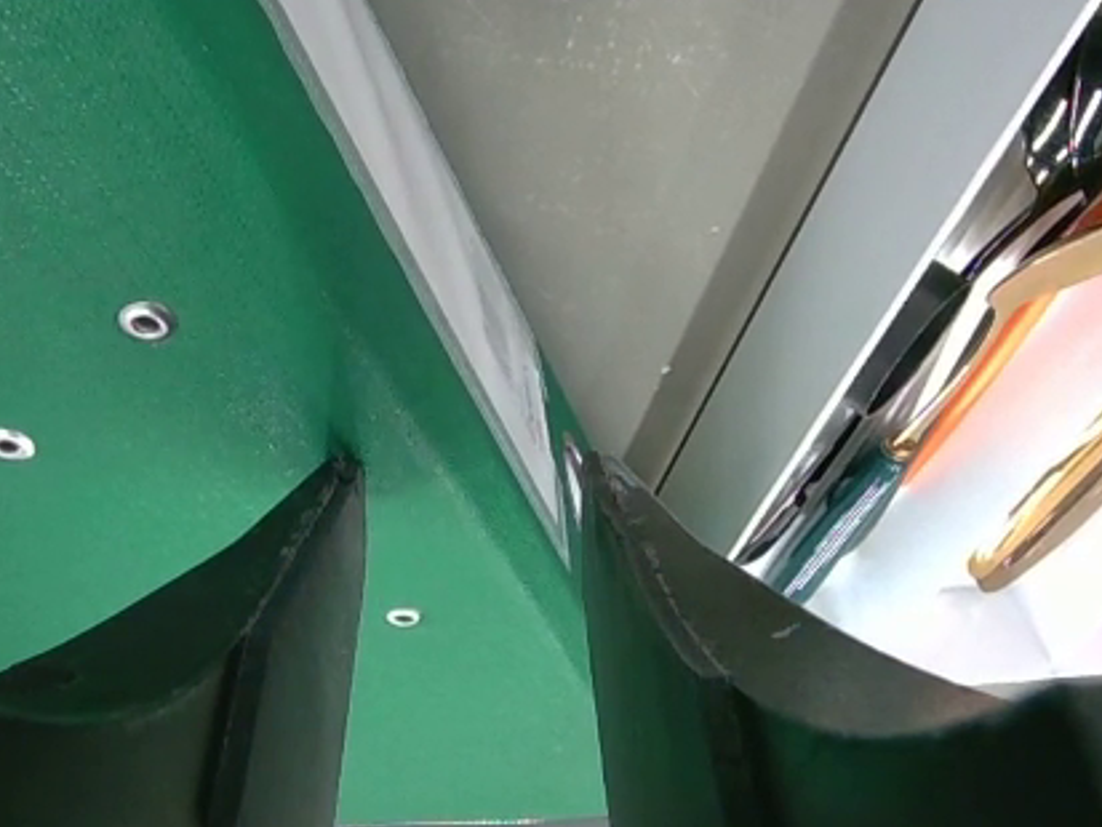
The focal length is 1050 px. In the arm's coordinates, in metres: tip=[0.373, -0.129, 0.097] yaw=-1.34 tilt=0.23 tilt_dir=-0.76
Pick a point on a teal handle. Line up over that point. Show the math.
Teal handle: at (860, 497)
Where the gripper would land: (461, 451)
Error right in the image ≈ 0.125 m
Error up in the image ≈ -0.119 m
Image right, in the arm's axes = (cos(yaw), sin(yaw)) = (cos(-1.34), sin(-1.34)) = (0.229, -0.973)
Image up, in the arm's axes = (-sin(yaw), cos(yaw)) = (0.973, 0.229)
Move = error right * image right + error up * image up = 0.125 * (0.229, -0.973) + (-0.119) * (0.973, 0.229) = (-0.087, -0.149) m
Target = tip + move = (0.373, -0.129) + (-0.087, -0.149) = (0.286, -0.278) m
Distance to move = sqrt((-0.087)^2 + (-0.149)^2) = 0.173 m
Lined up to begin with (within 0.02 m)? 0.173 >= 0.02, so no
